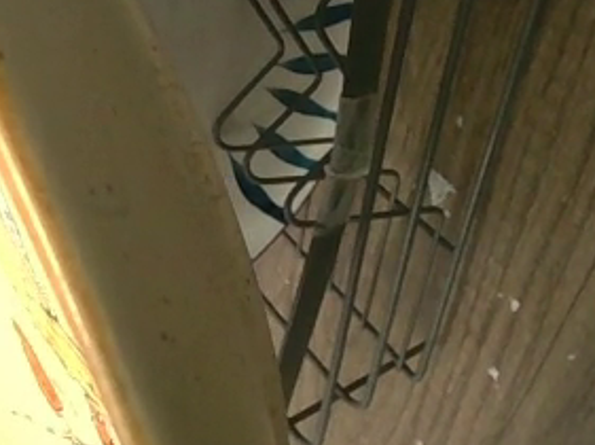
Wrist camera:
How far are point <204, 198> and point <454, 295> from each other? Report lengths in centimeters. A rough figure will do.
28 cm
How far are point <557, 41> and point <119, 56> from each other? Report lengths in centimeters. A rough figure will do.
24 cm
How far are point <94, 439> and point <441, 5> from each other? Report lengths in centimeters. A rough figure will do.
23 cm
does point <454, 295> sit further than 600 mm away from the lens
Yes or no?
No.
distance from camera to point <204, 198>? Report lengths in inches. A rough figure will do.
Roughly 3 in.
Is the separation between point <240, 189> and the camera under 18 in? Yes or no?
Yes.
